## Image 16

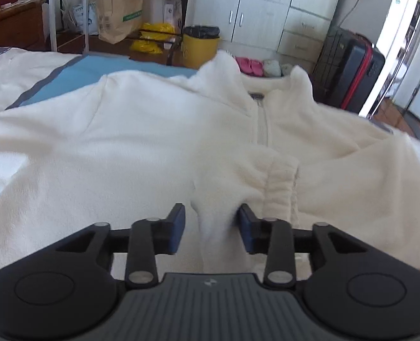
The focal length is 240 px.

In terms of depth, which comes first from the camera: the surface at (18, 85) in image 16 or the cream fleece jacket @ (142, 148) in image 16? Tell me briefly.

The nearer one is the cream fleece jacket @ (142, 148) in image 16.

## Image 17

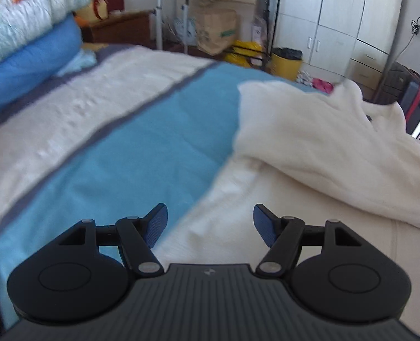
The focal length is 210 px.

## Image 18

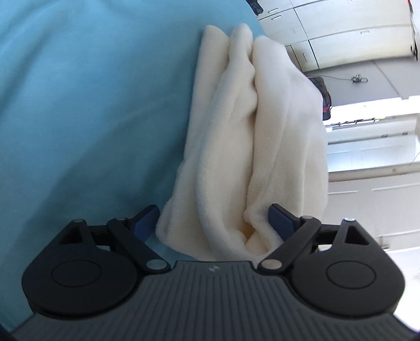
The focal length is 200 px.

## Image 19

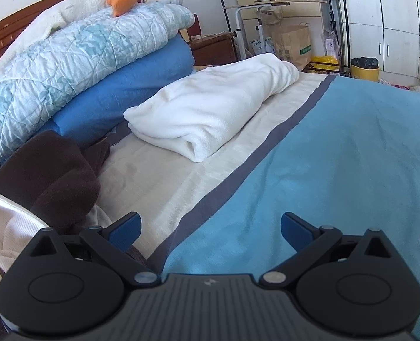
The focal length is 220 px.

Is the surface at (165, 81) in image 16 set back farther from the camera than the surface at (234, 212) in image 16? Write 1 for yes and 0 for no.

1

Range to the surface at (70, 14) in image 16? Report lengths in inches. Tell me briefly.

It's about 45.8 inches away.

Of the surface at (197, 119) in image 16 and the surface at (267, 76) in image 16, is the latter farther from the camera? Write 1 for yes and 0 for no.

1

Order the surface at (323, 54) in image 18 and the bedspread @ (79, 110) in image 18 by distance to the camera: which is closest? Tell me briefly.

The bedspread @ (79, 110) in image 18 is nearer.

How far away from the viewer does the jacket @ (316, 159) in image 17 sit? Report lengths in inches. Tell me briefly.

Roughly 8.0 inches.

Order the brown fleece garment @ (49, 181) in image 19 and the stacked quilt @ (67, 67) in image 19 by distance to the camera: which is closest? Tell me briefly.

The brown fleece garment is closest.

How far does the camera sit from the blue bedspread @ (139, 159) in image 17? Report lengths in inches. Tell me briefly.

The depth is 10.4 inches.

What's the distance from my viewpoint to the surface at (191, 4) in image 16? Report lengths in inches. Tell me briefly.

It's about 51.4 inches away.

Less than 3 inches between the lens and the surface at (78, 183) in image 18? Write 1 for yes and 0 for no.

0

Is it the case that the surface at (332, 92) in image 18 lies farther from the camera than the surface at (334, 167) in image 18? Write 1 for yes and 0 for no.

0

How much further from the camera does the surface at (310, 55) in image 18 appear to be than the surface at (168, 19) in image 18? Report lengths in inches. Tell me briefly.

I'd say 53.3 inches.

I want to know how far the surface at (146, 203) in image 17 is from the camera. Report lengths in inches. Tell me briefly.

It's about 8.7 inches away.

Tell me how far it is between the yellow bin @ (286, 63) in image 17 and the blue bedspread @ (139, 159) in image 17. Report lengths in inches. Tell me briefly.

Around 50.7 inches.

